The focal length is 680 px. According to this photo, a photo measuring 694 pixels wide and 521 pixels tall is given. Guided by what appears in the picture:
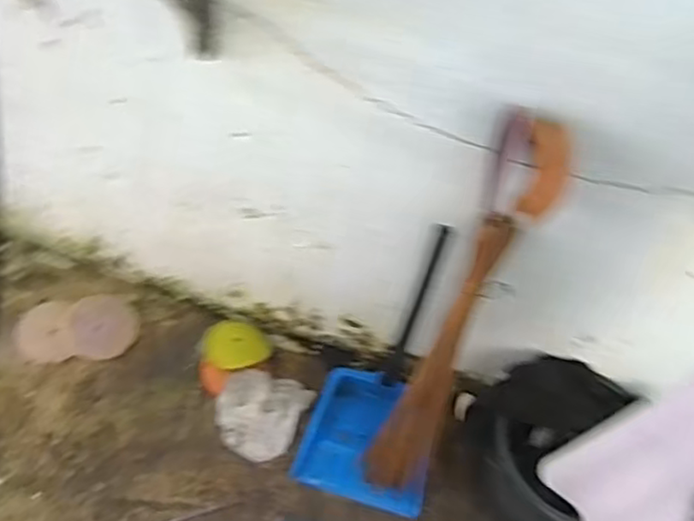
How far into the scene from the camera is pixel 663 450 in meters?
0.75

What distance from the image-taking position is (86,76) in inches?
44.61

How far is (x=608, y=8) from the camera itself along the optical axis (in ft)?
2.74

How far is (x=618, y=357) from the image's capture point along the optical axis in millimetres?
1191

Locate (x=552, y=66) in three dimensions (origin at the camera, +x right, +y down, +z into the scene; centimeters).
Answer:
(26.9, -25.4, 88.7)

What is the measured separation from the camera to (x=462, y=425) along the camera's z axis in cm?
145.6

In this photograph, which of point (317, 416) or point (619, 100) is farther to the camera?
point (317, 416)

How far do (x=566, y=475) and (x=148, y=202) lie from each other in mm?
911

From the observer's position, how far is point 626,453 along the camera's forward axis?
2.636 ft

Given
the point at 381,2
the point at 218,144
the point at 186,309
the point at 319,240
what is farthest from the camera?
the point at 186,309

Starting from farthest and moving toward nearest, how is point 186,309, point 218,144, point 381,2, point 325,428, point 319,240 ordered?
point 186,309 → point 325,428 → point 319,240 → point 218,144 → point 381,2

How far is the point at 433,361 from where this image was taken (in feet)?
3.92

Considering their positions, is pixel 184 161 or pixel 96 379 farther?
pixel 96 379

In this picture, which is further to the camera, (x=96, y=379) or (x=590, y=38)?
(x=96, y=379)

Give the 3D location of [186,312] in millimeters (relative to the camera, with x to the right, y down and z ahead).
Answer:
(-369, 119, 1554)

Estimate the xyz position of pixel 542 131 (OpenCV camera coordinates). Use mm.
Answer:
(231, -152, 801)

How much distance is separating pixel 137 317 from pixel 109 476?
34.9 centimetres

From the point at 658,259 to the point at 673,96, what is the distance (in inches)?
12.02

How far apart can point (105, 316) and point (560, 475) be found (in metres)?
1.04

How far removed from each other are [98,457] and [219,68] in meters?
0.83

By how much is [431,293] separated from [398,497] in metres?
0.46

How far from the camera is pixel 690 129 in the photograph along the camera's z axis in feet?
2.79

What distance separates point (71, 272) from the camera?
158.4 centimetres
